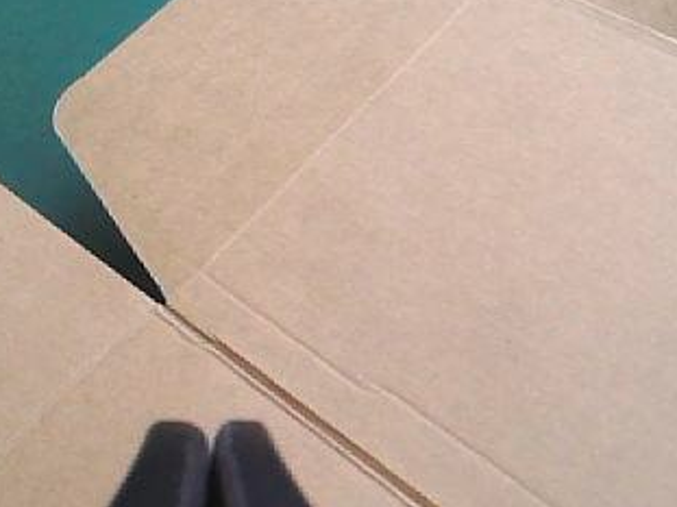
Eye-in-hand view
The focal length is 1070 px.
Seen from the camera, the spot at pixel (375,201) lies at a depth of 346 millimeters.
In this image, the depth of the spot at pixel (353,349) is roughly 315 millimeters.
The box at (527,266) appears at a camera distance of 332 millimeters.
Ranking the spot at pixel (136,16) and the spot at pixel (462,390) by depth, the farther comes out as the spot at pixel (136,16).
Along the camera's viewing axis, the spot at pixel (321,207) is 345 millimeters out.
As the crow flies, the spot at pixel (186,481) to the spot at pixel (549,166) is 268 millimeters.
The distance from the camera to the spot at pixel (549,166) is 352 millimeters.
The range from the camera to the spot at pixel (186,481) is 101 millimeters.
